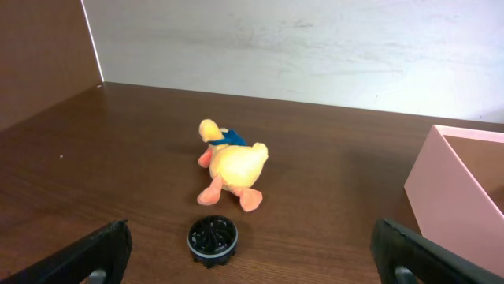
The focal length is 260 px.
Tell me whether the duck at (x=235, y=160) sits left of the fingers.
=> Yes
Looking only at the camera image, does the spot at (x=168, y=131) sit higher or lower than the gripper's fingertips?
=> Higher
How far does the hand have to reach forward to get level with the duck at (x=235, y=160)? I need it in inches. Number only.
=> 8.2
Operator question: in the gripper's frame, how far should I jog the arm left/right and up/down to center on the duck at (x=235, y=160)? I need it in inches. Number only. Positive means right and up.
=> -0.9, -3.5
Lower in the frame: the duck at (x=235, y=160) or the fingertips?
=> The fingertips
